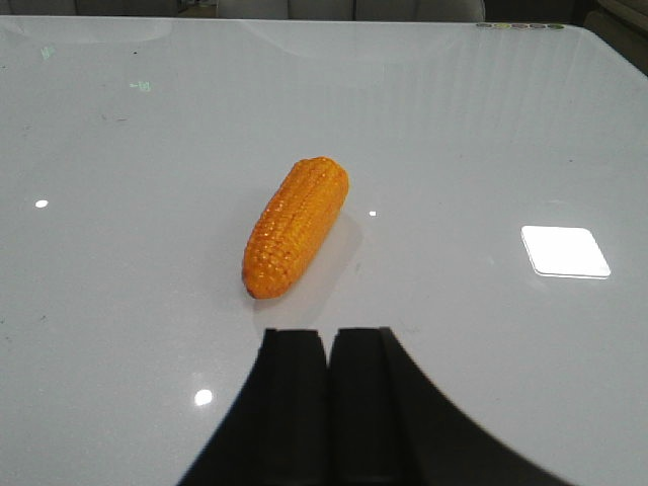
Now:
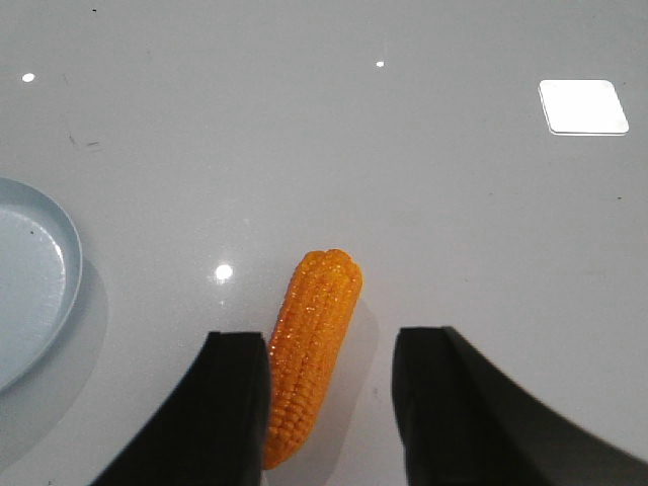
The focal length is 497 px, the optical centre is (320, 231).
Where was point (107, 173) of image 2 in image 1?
[130, 137]
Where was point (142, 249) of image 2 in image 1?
[154, 179]
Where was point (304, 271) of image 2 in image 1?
[298, 166]
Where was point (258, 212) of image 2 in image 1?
[259, 161]
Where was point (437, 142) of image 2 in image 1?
[415, 128]
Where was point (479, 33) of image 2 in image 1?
[448, 74]
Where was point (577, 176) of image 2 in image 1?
[534, 149]
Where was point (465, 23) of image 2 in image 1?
[437, 69]
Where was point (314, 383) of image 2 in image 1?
[303, 230]
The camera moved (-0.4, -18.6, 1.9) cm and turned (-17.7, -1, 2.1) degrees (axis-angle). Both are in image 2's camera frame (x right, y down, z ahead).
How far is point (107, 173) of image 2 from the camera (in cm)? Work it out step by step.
Match in image 1: (130, 137)
Lens distortion: small
With the camera's turn undone = (130, 137) rotated by (17.7, 1, -2.1) degrees = (112, -28)
Parallax in y = -28 - 173 = -201 px
Pixels from centre = -28 - 231 = -259 px
Depth = (focal length * move down - pixels from centre * move ahead) / parallax = (497 * (-18.6) - (-259) * 1.9) / (-201) = (-9244.2 - (-492.1)) / (-201) = -8752.1 / (-201) = 43.5 cm
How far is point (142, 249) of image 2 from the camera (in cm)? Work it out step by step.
Match in image 1: (154, 179)
Lens distortion: small
With the camera's turn undone = (154, 179) rotated by (17.7, 1, -2.1) degrees = (145, 21)
Parallax in y = 21 - 249 = -228 px
Pixels from centre = 21 - 231 = -210 px
Depth = (focal length * move down - pixels from centre * move ahead) / parallax = (497 * (-18.6) - (-210) * 1.9) / (-228) = (-9244.2 - (-399)) / (-228) = -8845.2 / (-228) = 38.8 cm
